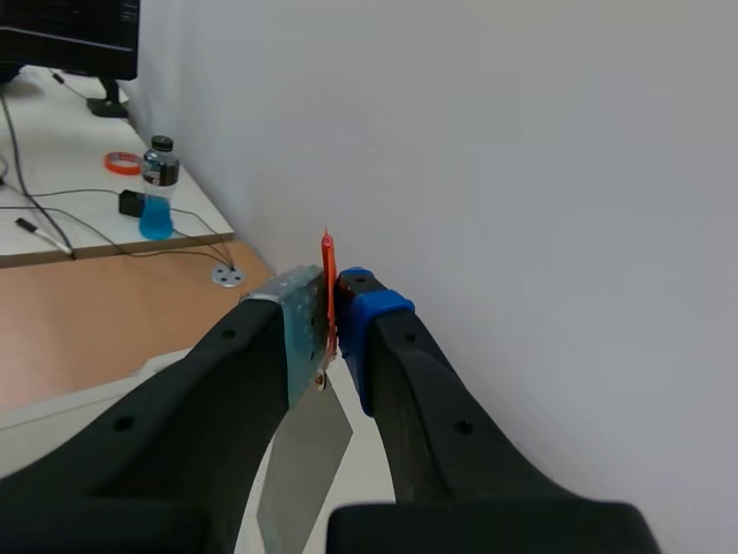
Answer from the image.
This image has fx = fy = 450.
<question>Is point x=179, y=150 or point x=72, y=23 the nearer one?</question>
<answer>Point x=72, y=23</answer>
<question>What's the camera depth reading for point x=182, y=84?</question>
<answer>Roughly 1193 mm</answer>
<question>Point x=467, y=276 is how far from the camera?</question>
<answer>Roughly 660 mm</answer>
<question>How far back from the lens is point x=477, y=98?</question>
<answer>Roughly 592 mm</answer>
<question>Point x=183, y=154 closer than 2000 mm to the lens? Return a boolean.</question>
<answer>True</answer>
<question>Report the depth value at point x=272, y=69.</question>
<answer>Roughly 900 mm</answer>
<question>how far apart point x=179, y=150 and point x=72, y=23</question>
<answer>Roughly 369 mm</answer>
